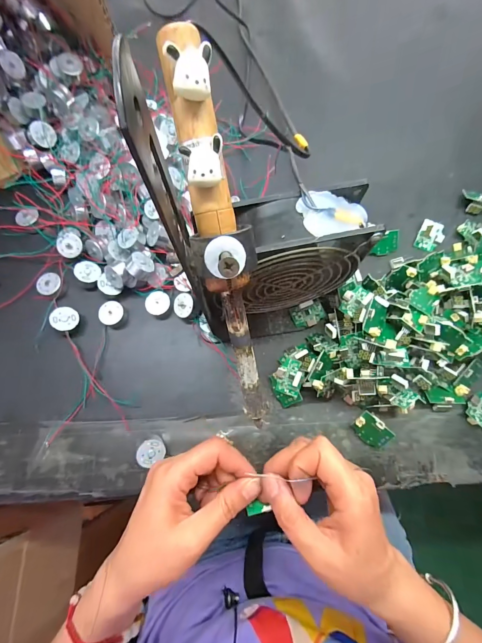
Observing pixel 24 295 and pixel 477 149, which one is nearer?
pixel 24 295

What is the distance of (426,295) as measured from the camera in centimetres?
28.1

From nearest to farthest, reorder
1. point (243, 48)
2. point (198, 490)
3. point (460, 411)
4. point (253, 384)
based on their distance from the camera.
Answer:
point (253, 384) → point (198, 490) → point (460, 411) → point (243, 48)

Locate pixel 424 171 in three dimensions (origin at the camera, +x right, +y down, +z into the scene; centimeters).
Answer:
(20.9, -17.1, 35.1)

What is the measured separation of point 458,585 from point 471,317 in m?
1.078

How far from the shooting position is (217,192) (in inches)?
5.97

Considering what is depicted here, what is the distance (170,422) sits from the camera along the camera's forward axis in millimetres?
284

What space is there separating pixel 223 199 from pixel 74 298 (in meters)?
0.222

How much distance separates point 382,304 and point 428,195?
17.1cm

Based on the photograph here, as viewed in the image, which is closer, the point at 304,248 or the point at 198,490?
the point at 304,248

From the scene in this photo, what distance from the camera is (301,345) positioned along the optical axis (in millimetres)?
296

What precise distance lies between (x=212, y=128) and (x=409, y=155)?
31.2 cm

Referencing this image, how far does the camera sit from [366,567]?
0.189 m

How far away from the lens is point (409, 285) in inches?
11.49

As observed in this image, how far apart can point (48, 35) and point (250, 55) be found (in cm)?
22.8

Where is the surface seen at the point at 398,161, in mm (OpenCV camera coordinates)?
(182, -185, 355)

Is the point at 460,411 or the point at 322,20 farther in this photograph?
the point at 322,20

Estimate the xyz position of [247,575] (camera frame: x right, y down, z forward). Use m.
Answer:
(0.007, 0.274, 0.332)

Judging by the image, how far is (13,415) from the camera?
28.4cm

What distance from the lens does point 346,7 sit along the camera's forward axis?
1.356 feet

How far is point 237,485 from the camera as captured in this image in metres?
0.217

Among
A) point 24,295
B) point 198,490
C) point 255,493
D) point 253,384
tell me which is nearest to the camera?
point 253,384

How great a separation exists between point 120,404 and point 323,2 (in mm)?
571
